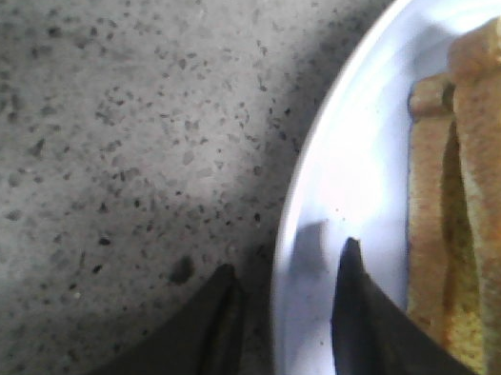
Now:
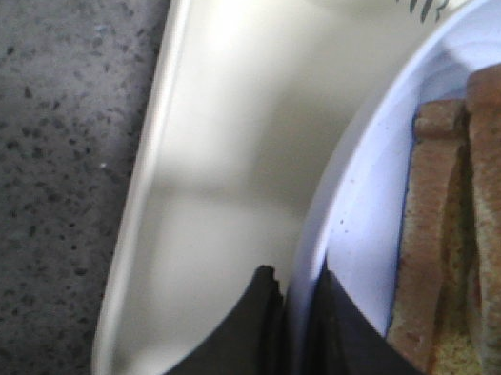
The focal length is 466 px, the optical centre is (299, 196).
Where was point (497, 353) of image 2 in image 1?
moved
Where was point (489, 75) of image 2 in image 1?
moved
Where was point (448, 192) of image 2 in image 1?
moved
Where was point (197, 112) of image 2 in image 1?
out of view
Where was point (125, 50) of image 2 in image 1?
out of view
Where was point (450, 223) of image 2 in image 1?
moved
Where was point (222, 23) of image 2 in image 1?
out of view
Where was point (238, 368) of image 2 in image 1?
on the gripper
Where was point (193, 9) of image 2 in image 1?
out of view
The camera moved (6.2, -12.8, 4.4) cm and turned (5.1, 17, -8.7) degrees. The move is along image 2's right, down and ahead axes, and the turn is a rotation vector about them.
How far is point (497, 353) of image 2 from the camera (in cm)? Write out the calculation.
Match in image 1: it moved, so can't triangulate
Depth by eye ≈ 13.3 cm
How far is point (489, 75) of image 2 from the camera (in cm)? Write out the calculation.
Match in image 1: it moved, so can't triangulate
Depth by eye ≈ 14.8 cm
